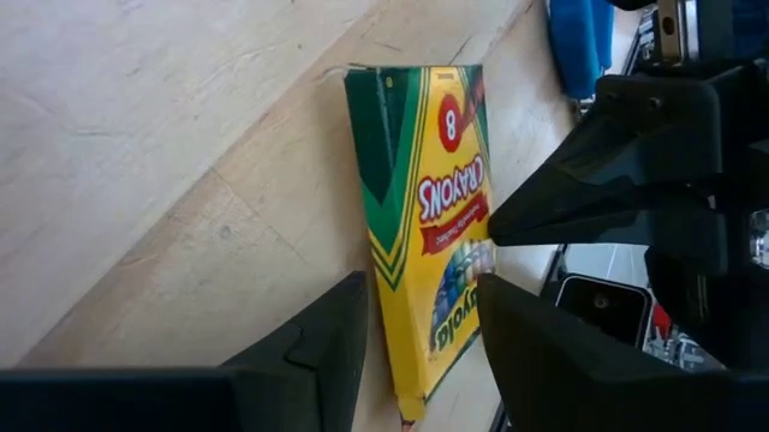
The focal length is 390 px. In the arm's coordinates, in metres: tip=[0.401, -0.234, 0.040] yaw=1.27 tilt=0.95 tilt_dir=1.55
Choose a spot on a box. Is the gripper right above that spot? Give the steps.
Box: at (417, 107)
Going straight down, the gripper lands at: (405, 283)
Error right in the picture ≈ 0.005 m
Error up in the picture ≈ 0.051 m
Picture right, in the arm's axes = (cos(yaw), sin(yaw)) = (cos(1.27), sin(1.27)) = (0.296, 0.955)
Picture up, in the arm's axes = (-sin(yaw), cos(yaw)) = (-0.955, 0.296)
Move = error right × picture right + error up × picture up = 0.005 × (0.296, 0.955) + 0.051 × (-0.955, 0.296) = (-0.047, 0.020) m
Target = tip + move = (0.401, -0.234) + (-0.047, 0.020) = (0.354, -0.214) m
Length of the move = √((-0.047)² + 0.020²) = 0.051 m
Lined up (within 0.02 m)? 0.051 ≥ 0.02, so no
